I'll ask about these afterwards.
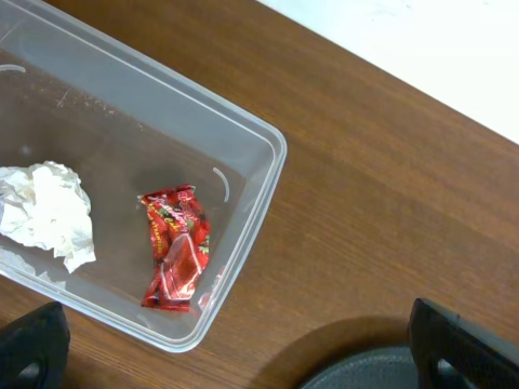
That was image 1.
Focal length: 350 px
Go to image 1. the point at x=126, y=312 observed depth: 29 centimetres
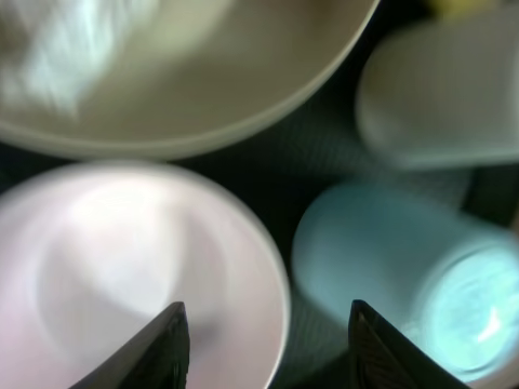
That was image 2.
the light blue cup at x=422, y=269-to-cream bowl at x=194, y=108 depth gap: 3 centimetres
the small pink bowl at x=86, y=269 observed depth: 16 centimetres
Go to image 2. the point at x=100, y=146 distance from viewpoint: 12 centimetres
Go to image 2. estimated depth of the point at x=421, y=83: 15 centimetres
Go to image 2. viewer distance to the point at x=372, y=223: 15 centimetres
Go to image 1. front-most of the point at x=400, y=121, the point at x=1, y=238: the point at x=1, y=238
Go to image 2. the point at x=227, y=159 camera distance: 18 centimetres
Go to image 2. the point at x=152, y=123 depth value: 14 centimetres
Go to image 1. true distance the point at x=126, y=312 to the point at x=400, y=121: 38 centimetres
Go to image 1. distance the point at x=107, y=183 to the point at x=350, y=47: 34 centimetres
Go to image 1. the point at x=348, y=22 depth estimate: 42 centimetres
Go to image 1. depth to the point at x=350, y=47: 45 centimetres
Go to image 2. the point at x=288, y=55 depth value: 15 centimetres
